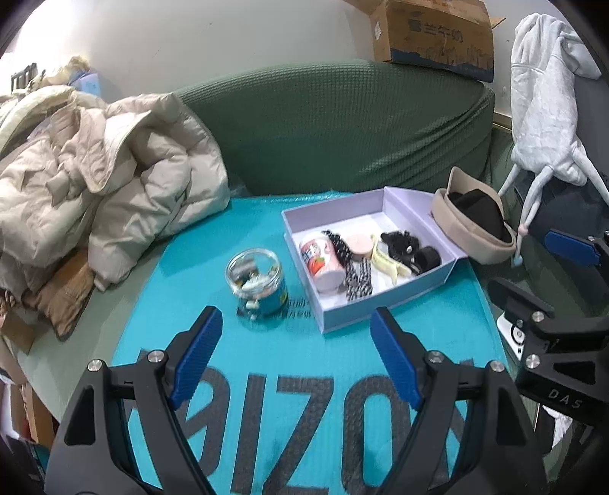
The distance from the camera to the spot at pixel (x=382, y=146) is 19.2 inches.
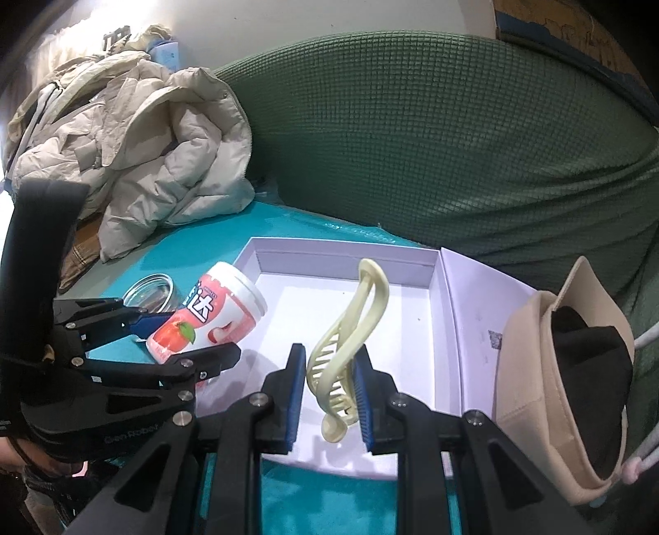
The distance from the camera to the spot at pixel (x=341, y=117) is 12.4 inches.
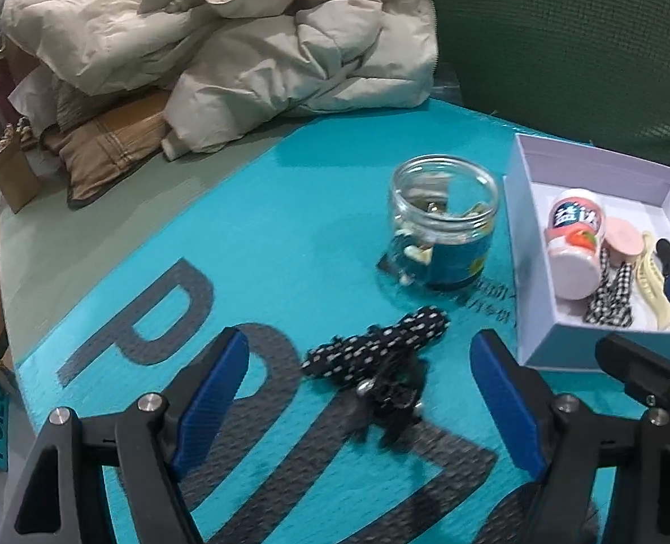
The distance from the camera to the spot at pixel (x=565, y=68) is 13.1 inches.
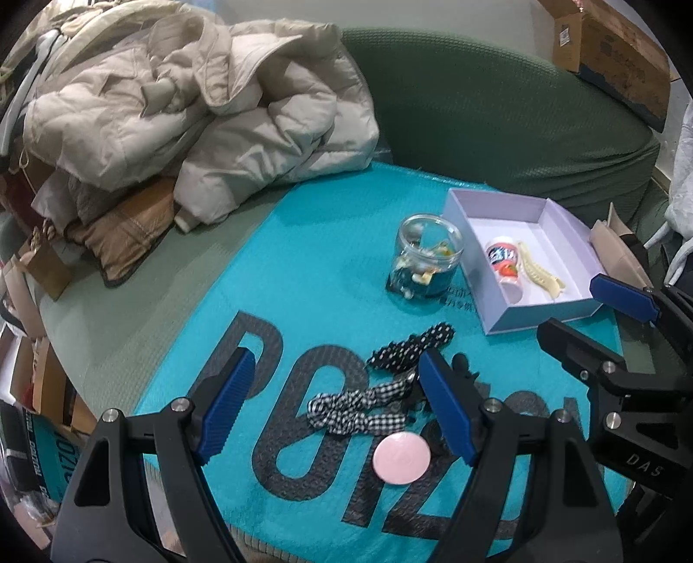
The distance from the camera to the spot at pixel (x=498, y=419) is 2.5 inches.
